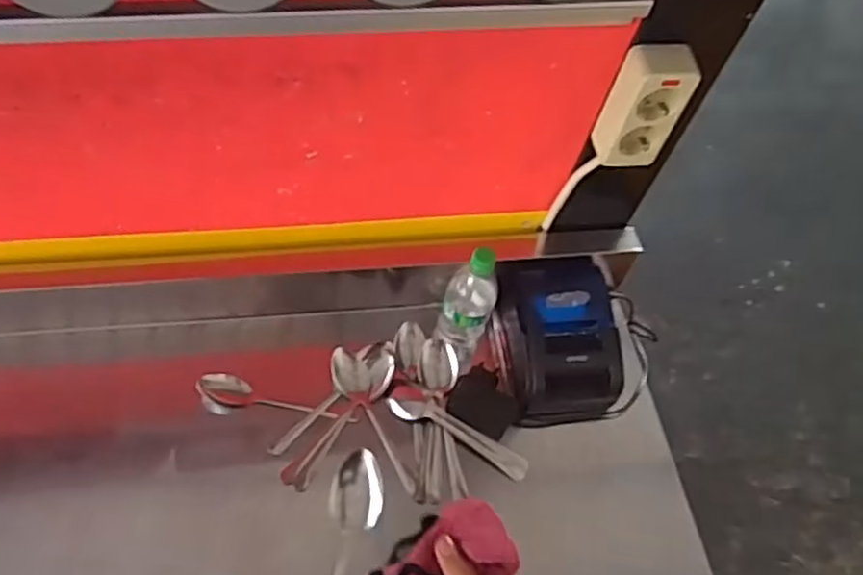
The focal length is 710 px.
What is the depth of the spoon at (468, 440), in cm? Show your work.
Edges: (390, 398), (526, 472)
Actual size parallel to the image plane: about 17.4 cm
Apparent size = sqrt((526 - 390)^2 + (472 - 398)^2) = 155 px
Distance from the camera = focal length * actual size / apparent size = 710 * 17.4 / 155 = 79.7 cm
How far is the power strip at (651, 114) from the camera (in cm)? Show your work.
Edges: (675, 45), (613, 168)
Actual size parallel to the image plane: about 12.6 cm
Apparent size = sqrt((675 - 613)^2 + (168 - 45)^2) = 138 px
Distance from the camera = focal length * actual size / apparent size = 710 * 12.6 / 138 = 64.8 cm
